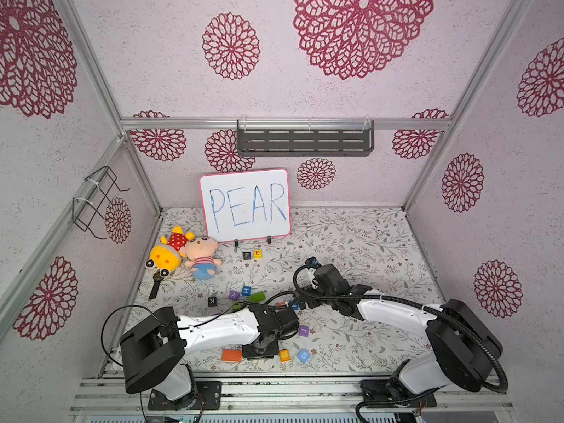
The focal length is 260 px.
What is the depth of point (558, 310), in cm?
62.8
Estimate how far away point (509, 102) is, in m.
0.75
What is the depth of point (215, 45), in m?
0.78
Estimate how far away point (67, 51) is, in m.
0.73
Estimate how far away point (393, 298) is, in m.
0.57
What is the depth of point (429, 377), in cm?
56.2
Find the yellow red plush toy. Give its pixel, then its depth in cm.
(166, 257), 98.4 cm
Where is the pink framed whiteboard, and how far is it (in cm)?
(247, 205), 106.2 cm
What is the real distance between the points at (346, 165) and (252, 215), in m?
0.46
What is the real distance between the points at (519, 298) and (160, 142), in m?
1.27
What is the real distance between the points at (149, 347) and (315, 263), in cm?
49.9
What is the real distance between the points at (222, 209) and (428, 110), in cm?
83.1
